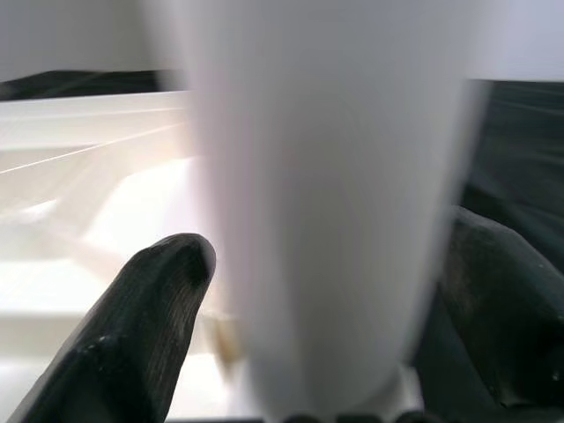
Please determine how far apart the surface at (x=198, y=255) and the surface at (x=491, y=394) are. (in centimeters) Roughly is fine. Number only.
7

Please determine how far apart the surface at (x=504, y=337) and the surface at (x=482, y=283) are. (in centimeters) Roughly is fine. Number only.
1

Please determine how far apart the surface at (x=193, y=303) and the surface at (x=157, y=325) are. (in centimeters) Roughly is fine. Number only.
2

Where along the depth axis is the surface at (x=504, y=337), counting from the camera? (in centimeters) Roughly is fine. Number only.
7

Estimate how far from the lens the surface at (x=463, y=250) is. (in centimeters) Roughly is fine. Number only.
7

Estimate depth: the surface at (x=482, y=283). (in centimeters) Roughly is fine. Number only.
7

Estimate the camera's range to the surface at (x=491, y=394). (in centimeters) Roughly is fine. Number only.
7

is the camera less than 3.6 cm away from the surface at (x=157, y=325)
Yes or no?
No.

